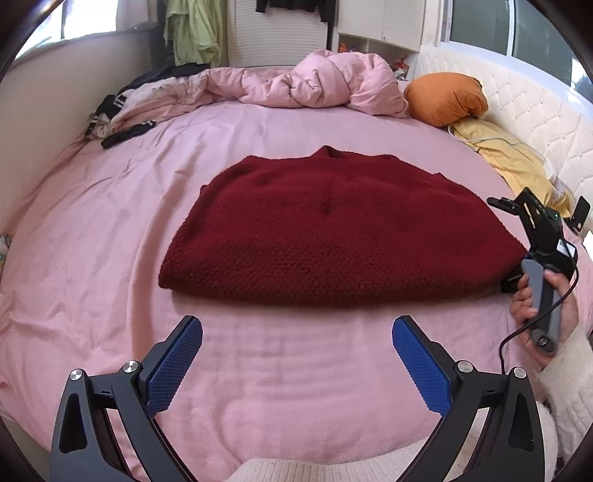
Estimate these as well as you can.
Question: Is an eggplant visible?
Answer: Nope

Question: Which one is deeper in the image, the dark red knitted sweater seen at (334, 230) or point (204, 415)?
Answer: The dark red knitted sweater seen at (334, 230)

Question: Is there a crumpled pink duvet in view?
Answer: Yep

Question: Of point (253, 76) and the pink bed sheet seen at (111, 223), which one is farther from the camera?
Answer: Point (253, 76)

